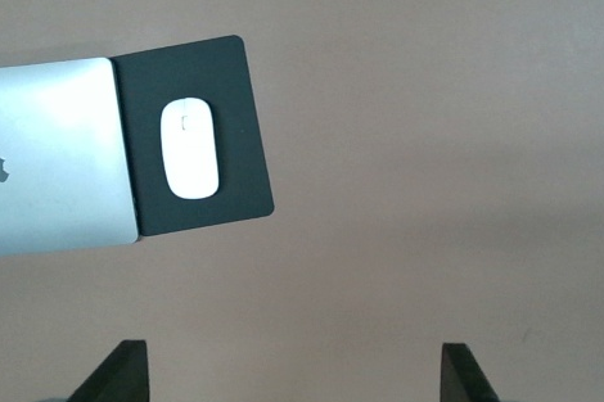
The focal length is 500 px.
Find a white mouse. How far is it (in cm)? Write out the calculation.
Location: (188, 141)
Edge pixels: (183, 99), (194, 198)
Size in pixels = sqrt((194 - 183)**2 + (198 - 99)**2) = 100 px
True size ~ 11.1 cm
Distance from the camera = focal length * true size / size in pixels = 500 * 11.1 / 100 = 55.5 cm
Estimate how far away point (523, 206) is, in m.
0.59
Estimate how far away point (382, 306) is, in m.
0.60
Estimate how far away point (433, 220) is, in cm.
58.8
